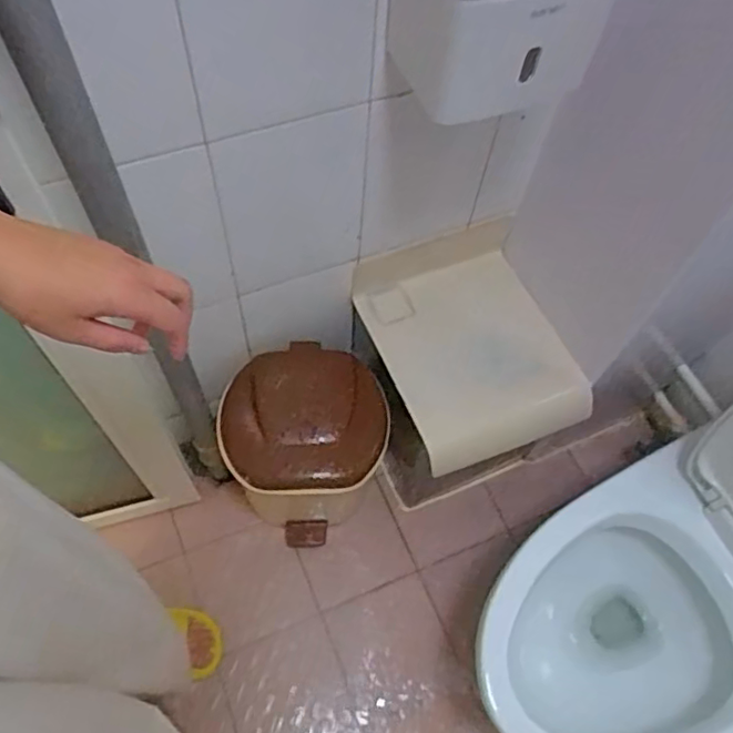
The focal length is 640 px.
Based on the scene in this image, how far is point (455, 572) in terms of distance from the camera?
119.9 centimetres

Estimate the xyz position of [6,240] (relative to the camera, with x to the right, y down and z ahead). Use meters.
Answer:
(-0.204, -0.072, 0.362)

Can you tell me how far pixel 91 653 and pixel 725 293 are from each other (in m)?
1.040

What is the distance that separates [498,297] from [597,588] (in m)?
0.499

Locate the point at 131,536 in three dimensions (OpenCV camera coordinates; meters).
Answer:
(-0.435, 0.314, 1.187)

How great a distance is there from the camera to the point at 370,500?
124.5 centimetres

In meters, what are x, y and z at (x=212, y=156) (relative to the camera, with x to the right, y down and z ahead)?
(-0.175, -0.238, 0.728)

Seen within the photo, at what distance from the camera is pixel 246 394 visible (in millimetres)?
1014

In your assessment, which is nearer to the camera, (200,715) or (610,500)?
(610,500)

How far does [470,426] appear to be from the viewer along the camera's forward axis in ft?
3.447

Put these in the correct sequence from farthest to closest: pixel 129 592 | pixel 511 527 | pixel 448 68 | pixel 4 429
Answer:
pixel 511 527
pixel 4 429
pixel 129 592
pixel 448 68

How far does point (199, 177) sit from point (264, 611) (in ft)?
2.562

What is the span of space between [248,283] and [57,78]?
0.471 m

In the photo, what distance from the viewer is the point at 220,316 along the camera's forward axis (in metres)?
0.942

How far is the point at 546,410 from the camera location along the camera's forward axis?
1.029m

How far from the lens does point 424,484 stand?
4.116 feet

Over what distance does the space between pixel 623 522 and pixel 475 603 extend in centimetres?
34.6

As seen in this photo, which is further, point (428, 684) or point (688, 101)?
point (428, 684)

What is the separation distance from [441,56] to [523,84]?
0.090 meters

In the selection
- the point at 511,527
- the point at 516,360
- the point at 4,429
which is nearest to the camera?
the point at 4,429

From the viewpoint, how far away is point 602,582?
106.0 centimetres

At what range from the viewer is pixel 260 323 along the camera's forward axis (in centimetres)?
100.0

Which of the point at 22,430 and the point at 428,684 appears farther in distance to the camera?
the point at 428,684
